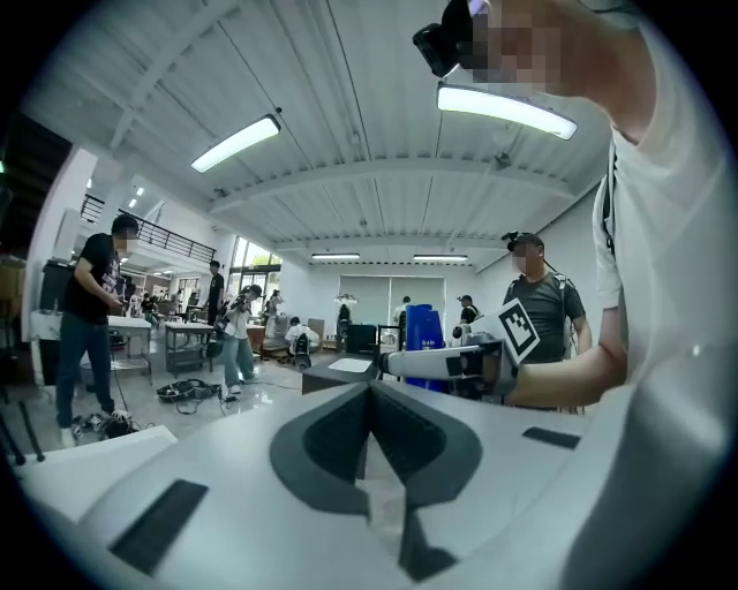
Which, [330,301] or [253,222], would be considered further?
[330,301]

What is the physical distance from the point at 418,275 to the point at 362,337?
3.191 metres

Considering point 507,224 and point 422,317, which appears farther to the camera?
point 507,224

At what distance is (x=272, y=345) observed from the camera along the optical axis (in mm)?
4247

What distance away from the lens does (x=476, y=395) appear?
161 mm

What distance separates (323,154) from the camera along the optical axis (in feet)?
5.443

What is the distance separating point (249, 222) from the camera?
313.5cm

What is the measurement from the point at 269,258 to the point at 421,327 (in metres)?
6.668

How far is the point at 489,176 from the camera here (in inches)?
57.82

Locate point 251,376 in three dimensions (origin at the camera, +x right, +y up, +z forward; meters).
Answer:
(-1.826, -1.301, 2.317)

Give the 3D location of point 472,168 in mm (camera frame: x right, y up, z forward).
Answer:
(1149, 1381, 1491)

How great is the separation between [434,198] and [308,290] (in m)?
4.470

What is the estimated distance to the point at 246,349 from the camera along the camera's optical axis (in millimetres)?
2169

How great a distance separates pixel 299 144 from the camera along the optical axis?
1.490m

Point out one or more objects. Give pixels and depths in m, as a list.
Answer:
- bottle [421, 335]: 0.198 m

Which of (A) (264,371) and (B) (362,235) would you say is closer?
(A) (264,371)

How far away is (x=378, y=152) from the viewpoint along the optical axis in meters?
1.617

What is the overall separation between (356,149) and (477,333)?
2.171 metres
